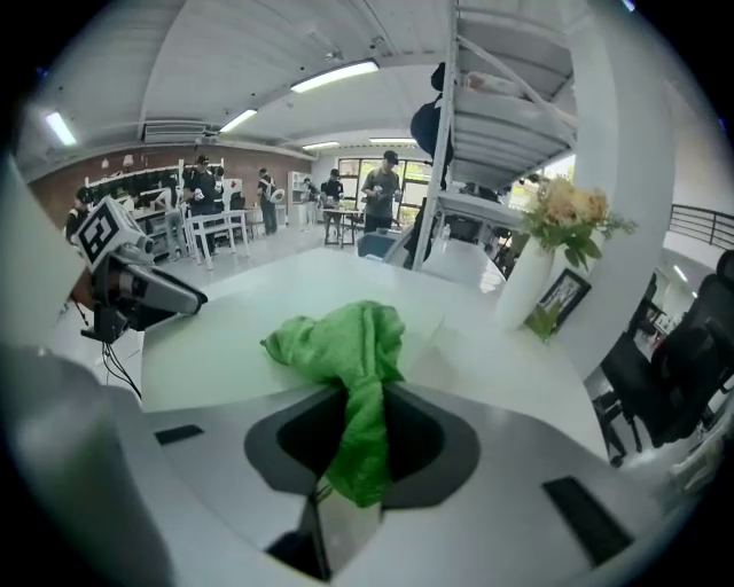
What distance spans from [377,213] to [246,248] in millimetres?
2291

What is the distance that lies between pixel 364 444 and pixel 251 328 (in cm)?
25.0

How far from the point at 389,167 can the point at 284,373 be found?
2.571 metres

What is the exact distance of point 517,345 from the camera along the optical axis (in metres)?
0.267

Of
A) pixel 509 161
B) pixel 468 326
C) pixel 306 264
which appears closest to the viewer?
pixel 468 326

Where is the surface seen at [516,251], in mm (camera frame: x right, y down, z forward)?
(1186, -349, 1132)

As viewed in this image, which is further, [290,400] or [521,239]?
[521,239]

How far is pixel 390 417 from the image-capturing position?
0.305 ft

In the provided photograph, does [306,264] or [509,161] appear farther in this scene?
[509,161]

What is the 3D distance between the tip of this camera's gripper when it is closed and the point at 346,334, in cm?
2.9

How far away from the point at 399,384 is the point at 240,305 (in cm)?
33.7

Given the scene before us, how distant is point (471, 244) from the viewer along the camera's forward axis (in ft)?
6.812

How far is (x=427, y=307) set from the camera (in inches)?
14.08

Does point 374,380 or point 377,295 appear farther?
point 377,295

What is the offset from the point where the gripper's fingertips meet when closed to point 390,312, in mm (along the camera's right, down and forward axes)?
(21, -40, 15)

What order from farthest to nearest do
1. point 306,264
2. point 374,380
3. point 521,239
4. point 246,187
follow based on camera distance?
point 246,187 > point 521,239 > point 306,264 > point 374,380

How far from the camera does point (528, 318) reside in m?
0.315

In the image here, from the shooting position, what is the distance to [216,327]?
23.1 cm

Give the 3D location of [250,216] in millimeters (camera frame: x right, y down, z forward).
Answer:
(-2962, -1934, 3514)

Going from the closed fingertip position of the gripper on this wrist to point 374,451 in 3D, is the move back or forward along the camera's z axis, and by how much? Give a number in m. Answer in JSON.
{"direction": "back", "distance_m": 0.021}

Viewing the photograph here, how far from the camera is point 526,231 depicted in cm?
24.0

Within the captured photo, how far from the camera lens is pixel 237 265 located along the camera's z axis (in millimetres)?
2279

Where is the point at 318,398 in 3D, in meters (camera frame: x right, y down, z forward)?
(-0.028, 0.054, 0.080)

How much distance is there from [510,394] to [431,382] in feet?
0.395

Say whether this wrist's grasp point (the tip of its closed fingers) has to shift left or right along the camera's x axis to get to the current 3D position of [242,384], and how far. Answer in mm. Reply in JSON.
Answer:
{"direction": "left", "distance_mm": 146}

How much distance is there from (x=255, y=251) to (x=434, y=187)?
3.420 meters

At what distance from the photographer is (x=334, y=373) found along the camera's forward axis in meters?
0.101
